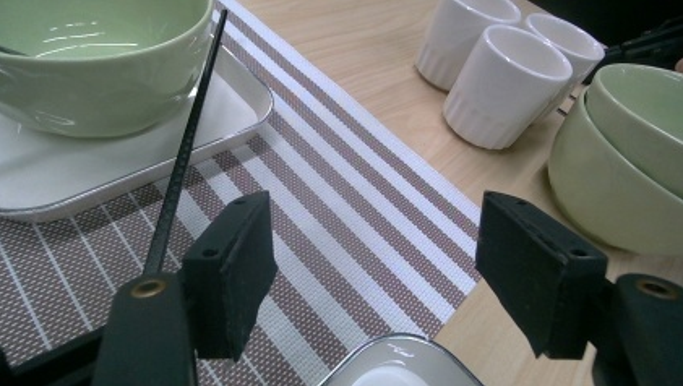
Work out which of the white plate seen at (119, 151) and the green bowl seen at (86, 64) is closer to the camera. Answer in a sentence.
That's the green bowl.

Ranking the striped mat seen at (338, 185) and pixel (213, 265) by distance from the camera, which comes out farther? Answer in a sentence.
The striped mat seen at (338, 185) is further away.

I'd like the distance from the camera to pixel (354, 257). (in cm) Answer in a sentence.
I'd estimate 18 centimeters.

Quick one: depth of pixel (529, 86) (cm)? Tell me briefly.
Depth: 22 centimeters.

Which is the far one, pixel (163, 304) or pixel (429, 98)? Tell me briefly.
pixel (429, 98)

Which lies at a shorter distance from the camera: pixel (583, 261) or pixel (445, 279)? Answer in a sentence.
That's pixel (583, 261).

